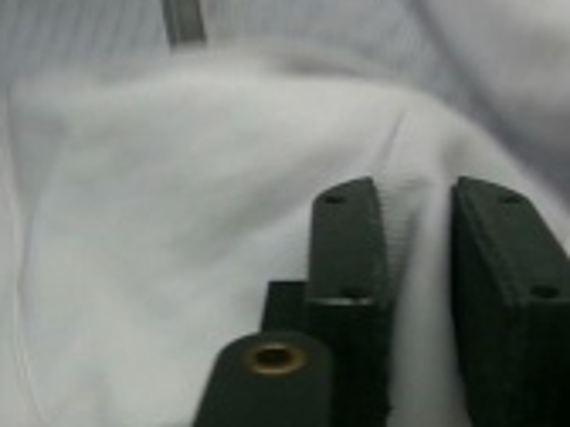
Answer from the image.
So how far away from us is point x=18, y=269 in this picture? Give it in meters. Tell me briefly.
Maybe 0.139 meters.
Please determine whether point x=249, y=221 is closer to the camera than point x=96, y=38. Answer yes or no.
yes
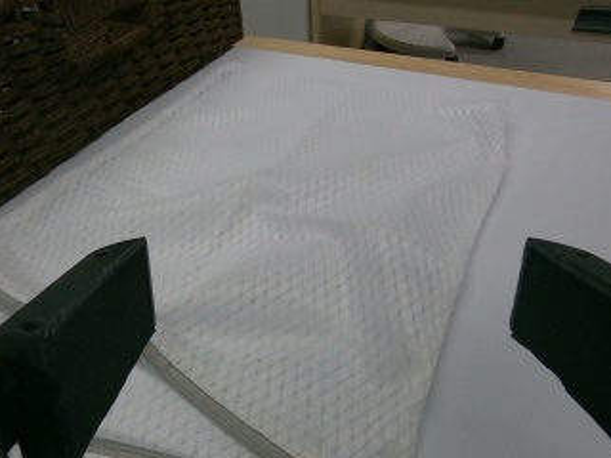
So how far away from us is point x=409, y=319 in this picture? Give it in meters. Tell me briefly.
Maybe 0.202 meters.
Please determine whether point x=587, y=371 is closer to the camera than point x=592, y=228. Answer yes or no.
yes
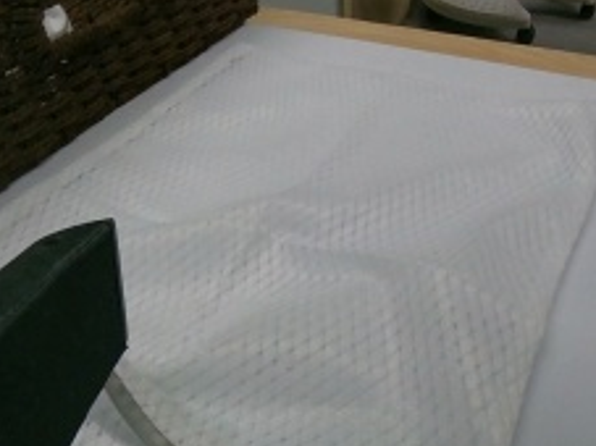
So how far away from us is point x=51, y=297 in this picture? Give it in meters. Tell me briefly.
Maybe 0.075 meters.
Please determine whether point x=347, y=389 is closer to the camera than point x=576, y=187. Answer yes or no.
yes
